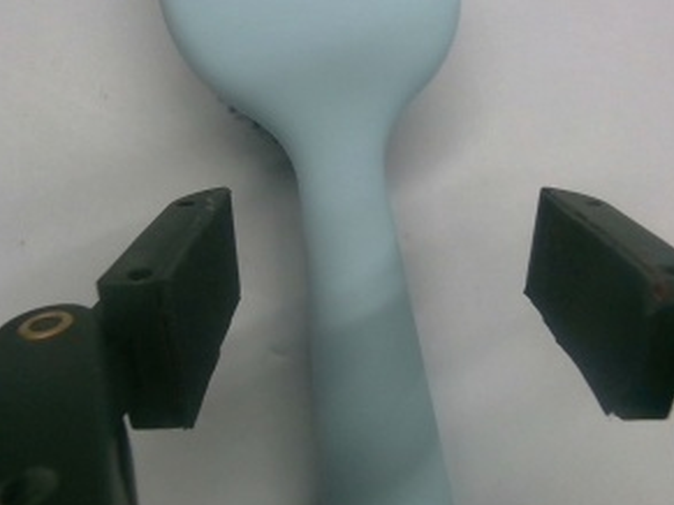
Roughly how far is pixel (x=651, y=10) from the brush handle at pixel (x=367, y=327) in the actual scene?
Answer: It's about 15.0 cm.
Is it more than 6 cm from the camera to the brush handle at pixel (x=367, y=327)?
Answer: Yes
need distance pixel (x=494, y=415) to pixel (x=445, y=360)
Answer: Looks like 2.0 cm.
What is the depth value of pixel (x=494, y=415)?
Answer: 13.3 cm.
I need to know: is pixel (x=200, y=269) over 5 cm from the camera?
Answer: Yes
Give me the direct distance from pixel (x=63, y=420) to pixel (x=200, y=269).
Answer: I'd say 3.3 cm.
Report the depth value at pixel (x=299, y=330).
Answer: 13.4 cm or so.
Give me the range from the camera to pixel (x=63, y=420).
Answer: That's 5.6 cm.
